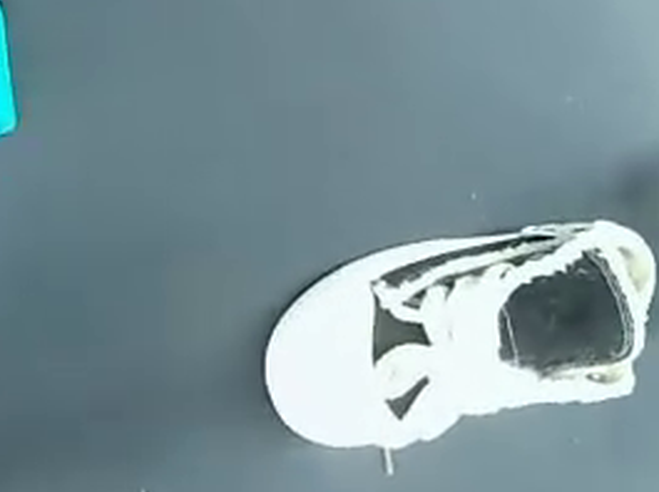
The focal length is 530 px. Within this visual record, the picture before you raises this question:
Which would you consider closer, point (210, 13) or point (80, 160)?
point (80, 160)

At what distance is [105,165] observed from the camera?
27.9cm

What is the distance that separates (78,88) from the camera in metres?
0.281

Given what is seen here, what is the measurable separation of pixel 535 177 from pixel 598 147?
0.078 meters

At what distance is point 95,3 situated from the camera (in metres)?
0.291

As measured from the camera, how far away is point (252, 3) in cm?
31.7

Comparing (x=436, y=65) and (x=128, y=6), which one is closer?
(x=128, y=6)

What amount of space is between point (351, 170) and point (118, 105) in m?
0.144

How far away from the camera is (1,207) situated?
259 millimetres

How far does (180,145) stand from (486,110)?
20.6cm

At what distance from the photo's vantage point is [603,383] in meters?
0.227

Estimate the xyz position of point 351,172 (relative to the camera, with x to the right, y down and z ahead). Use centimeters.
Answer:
(1.4, -4.4, 31.6)

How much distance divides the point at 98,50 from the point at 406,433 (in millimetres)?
283

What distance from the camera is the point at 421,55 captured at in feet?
1.123

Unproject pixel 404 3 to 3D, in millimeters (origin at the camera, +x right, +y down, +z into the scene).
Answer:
(57, -174, 347)

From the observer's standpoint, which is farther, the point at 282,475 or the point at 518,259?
the point at 282,475

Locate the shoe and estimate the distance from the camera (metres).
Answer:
[458,331], 0.233 metres

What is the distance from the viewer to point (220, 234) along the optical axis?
290mm
